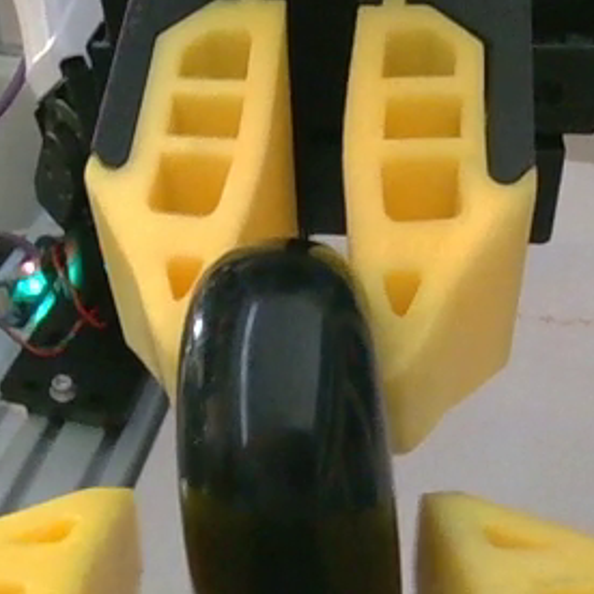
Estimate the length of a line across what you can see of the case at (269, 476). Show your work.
True size ≈ 2.0 cm
Edge pixels: (180, 487), (391, 462)
Apparent size = √((391 - 180)² + (487 - 462)²) = 212 px
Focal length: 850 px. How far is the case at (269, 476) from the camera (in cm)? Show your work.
Depth = focal length · true size / apparent size = 850 · 2.0 / 212 = 8.0 cm
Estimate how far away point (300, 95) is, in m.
0.159
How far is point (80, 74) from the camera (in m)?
0.389
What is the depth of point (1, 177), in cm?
60.3
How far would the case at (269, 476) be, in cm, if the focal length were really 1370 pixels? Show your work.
Depth = focal length · true size / apparent size = 1370 · 2.0 / 212 = 12.9 cm
